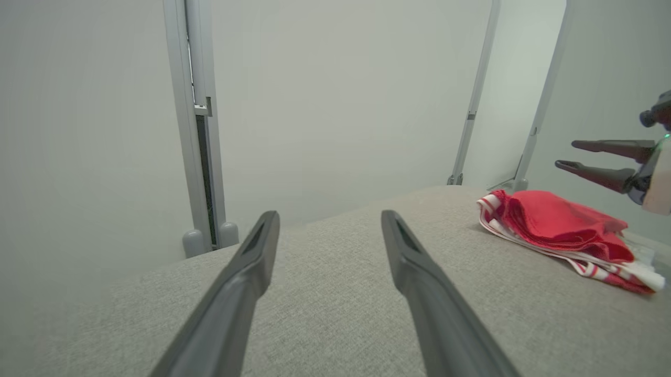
### Quick one: the plain pale wall seen at (340, 104) nearer the lens than the grey upright post seen at (192, 131)?
[A] Yes
[B] No
[B] No

### How far is the spot at pixel (236, 182) from me, looking through this camera?
[A] 10.7 inches
[B] 15.4 inches
[C] 31.8 inches
[D] 22.1 inches
[D] 22.1 inches

### The spot at pixel (116, 195) — depth?
[A] 17.1 inches
[B] 8.0 inches
[A] 17.1 inches

### Would you say the spot at pixel (274, 151) or the spot at pixel (360, 164) is farther from the camera?
[A] the spot at pixel (360, 164)
[B] the spot at pixel (274, 151)
[A] the spot at pixel (360, 164)

